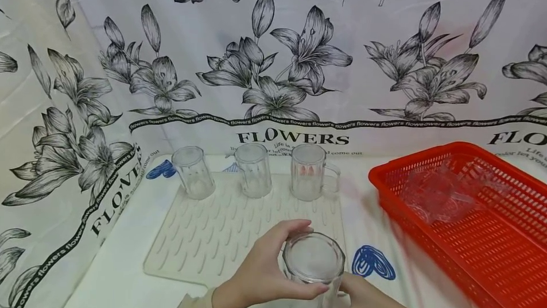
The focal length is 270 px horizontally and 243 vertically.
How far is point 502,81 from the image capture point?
566 mm

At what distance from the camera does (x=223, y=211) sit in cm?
62.5

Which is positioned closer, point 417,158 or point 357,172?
point 417,158

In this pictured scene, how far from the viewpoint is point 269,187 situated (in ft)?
2.16

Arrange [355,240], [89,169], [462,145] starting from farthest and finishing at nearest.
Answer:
[462,145] > [355,240] > [89,169]

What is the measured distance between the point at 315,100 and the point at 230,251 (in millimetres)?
402

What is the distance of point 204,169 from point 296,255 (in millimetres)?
356

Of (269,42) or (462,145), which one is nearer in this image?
(269,42)

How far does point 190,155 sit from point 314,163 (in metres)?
0.28

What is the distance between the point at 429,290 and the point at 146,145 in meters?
0.75

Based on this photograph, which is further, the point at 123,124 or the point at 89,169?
the point at 123,124

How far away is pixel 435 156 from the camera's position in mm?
613

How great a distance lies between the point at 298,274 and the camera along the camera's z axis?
31.8 centimetres

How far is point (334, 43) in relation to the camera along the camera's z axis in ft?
1.69

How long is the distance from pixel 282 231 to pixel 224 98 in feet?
1.39

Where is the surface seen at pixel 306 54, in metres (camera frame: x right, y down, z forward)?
(0.064, -0.218, 0.530)

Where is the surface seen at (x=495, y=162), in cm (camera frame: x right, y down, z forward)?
(44.9, 1.8, 59.2)

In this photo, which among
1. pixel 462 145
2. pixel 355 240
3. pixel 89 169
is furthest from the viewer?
pixel 462 145

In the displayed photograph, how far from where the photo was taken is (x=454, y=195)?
527 mm

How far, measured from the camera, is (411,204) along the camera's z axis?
2.012 feet

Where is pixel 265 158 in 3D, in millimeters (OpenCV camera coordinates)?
(-20, 10, 591)

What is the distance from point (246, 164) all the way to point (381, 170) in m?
0.28

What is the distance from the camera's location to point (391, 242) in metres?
0.55
